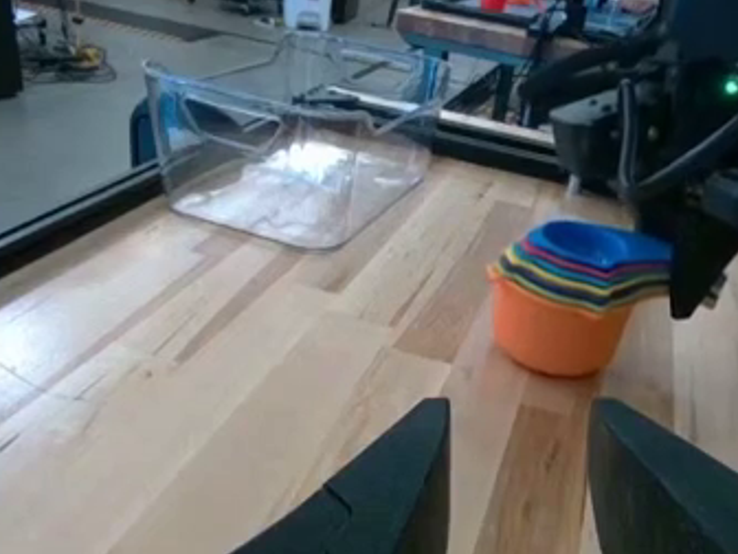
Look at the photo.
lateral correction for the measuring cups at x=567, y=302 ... Right by 4.6cm.
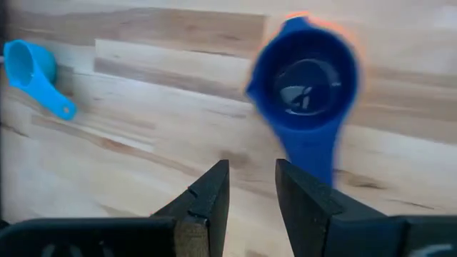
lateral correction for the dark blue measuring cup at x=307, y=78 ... Right by 5.6cm.
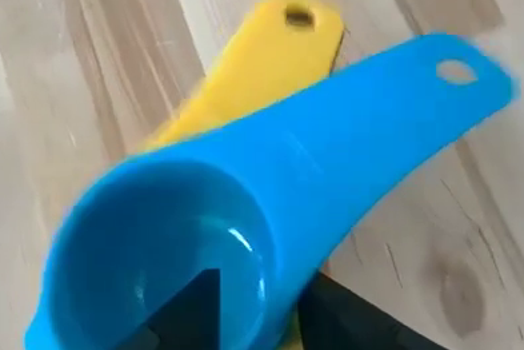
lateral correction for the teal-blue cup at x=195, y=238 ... Left by 1.8cm.
